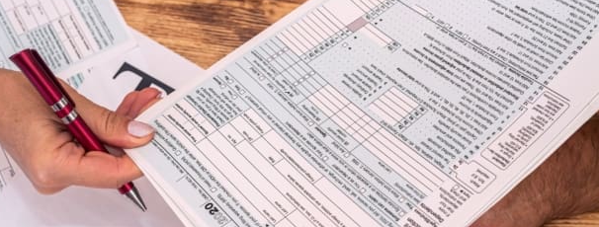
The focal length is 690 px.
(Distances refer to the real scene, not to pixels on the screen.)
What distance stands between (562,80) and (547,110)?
0.03 metres

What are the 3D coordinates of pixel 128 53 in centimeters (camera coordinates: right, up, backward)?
(-19, 7, -77)

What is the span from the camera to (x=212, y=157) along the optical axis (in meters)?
0.60

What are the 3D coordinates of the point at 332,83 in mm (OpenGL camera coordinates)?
(31, 28, -649)

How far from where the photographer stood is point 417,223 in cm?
56

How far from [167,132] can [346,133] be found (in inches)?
6.3

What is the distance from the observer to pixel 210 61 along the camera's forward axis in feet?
2.48

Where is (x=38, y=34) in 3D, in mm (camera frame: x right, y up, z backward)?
(-297, 91, -780)

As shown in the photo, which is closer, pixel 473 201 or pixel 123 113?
pixel 473 201

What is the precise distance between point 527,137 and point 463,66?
92 mm

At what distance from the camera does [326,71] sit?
657mm

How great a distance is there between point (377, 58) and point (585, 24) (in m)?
0.20

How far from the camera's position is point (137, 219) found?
69 cm

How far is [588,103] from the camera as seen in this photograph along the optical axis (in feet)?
2.00

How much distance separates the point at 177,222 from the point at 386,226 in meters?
0.23

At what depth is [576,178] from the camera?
0.67 meters

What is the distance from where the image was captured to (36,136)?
23.6 inches

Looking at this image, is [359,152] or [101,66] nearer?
[359,152]

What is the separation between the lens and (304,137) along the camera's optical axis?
62 centimetres

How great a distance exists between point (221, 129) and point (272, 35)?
12cm
